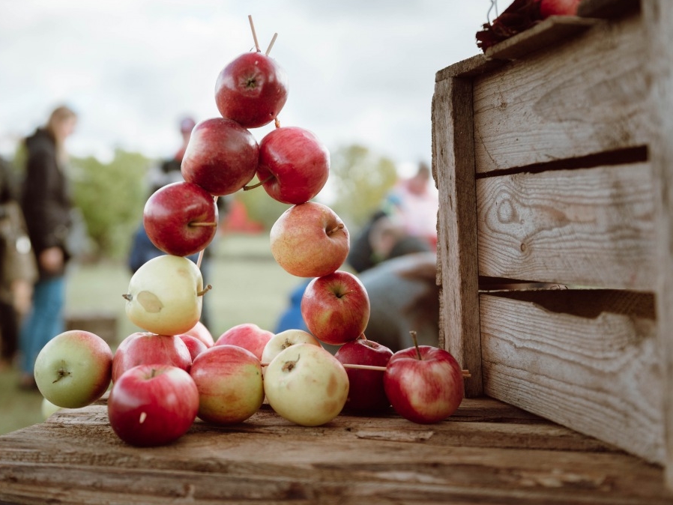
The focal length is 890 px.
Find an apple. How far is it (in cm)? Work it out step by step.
Pixel: (153, 405)
Edge pixels: (109, 420), (196, 390)
Apparent size = √((196 − 109)² + (420 − 390)²) = 92 px
Real size ≈ 6.6 cm
Depth = focal length × real size ÷ apparent size = 890 × 6.6 ÷ 92 = 63.8 cm
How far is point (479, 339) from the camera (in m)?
0.771
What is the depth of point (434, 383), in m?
0.677
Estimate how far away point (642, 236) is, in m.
0.584
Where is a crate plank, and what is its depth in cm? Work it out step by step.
Pixel: (459, 226)
Edge pixels: (450, 78), (466, 393)
Apparent size = √((466 − 450)² + (393 − 78)²) = 315 px
Real size ≈ 27.4 cm
Depth = focal length × real size ÷ apparent size = 890 × 27.4 ÷ 315 = 77.4 cm
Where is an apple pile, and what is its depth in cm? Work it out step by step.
Pixel: (247, 352)
Edge pixels: (229, 420), (276, 36)
Apparent size = √((276 − 229)² + (420 − 36)²) = 387 px
Real size ≈ 31.5 cm
Depth = focal length × real size ÷ apparent size = 890 × 31.5 ÷ 387 = 72.4 cm
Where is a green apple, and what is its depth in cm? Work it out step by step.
Pixel: (306, 384)
Edge pixels: (270, 363), (342, 407)
Apparent size = √((342 − 270)² + (407 − 363)²) = 84 px
Real size ≈ 6.5 cm
Depth = focal length × real size ÷ apparent size = 890 × 6.5 ÷ 84 = 68.9 cm
